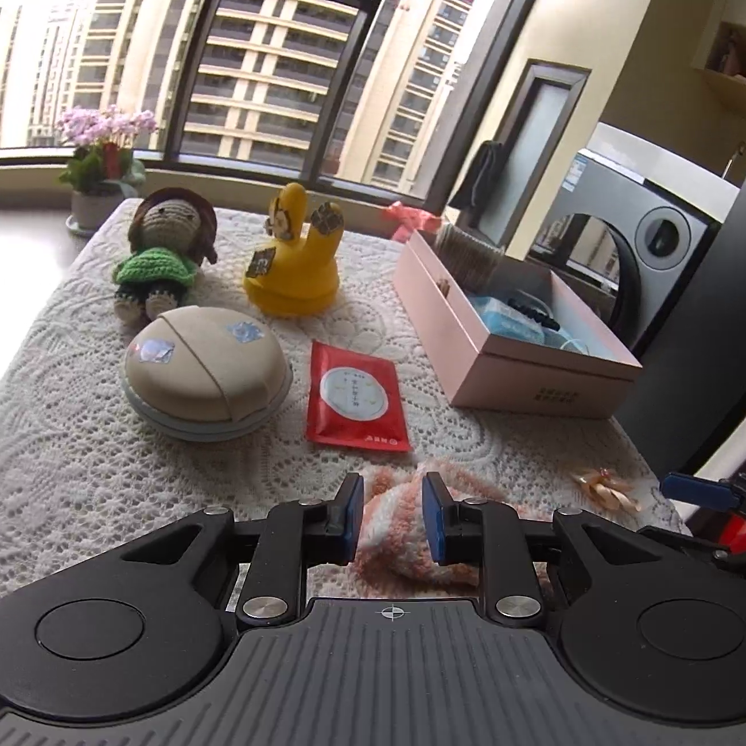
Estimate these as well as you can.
**I'm curious how wide the red packet at (356, 405) is. Tell me briefly.**
Around 6.7 cm, I'd say.

